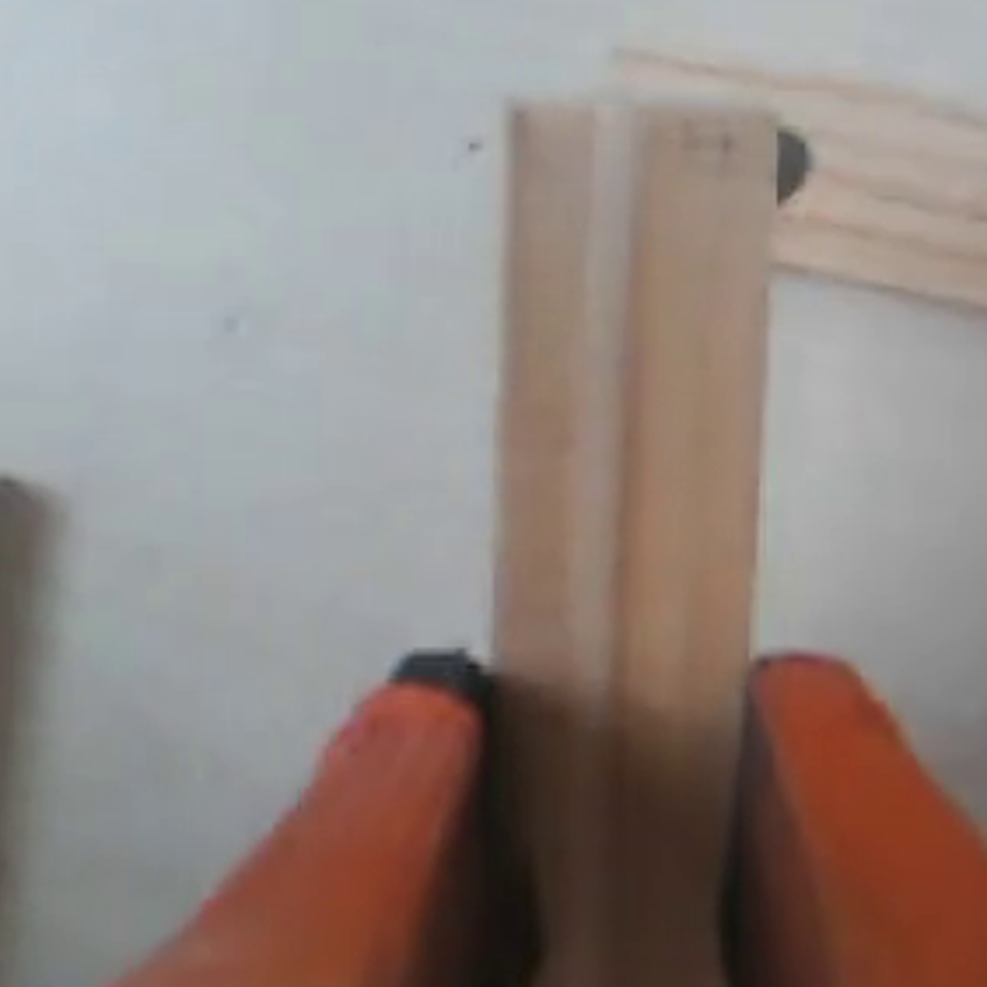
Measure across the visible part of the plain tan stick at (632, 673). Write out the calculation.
Actual size ≈ 1.4 cm
Edges: (499, 667), (740, 678)
Size in the image = √((740 - 499)² + (678 - 667)²) = 241 px
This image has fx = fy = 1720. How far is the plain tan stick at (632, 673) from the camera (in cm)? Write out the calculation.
Distance = focal length × actual size / size in the image = 1720 × 1.4 / 241 = 10.0 cm
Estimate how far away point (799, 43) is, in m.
0.159
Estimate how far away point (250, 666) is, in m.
0.165
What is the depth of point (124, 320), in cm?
16.6
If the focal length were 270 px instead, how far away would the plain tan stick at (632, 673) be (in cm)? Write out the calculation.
Distance = focal length × actual size / size in the image = 270 × 1.4 / 241 = 1.6 cm
